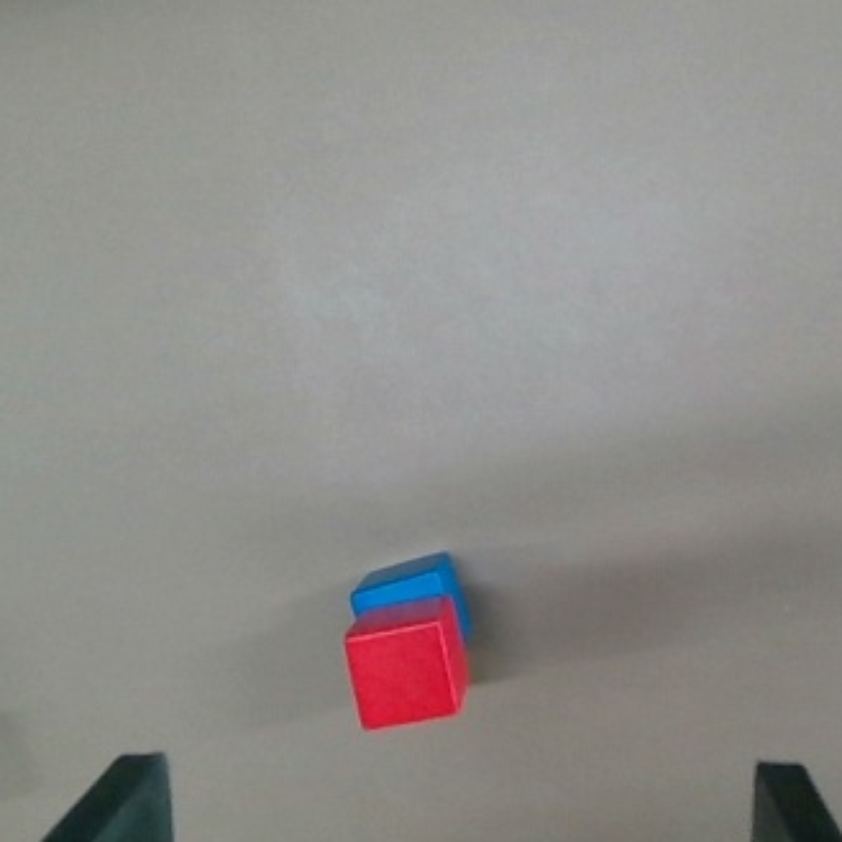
How much farther forward along the approach axis is the red block @ 408,659 than the fingertips?
Options: 10.4 centimetres | 17.8 centimetres | 30.4 centimetres | 6.1 centimetres
30.4 centimetres
Must the jaws be moved left so they line up with the blue block @ 423,577?
Options: Yes | No
Yes
What's the forward offset of the blue block @ 423,577 from the fingertips along the tool axis?
Options: 63.6 centimetres | 112.9 centimetres | 20.2 centimetres | 35.8 centimetres
35.8 centimetres
Does the red block @ 408,659 lie on the left-hand or right-hand side of the gripper?
Options: right | left
left
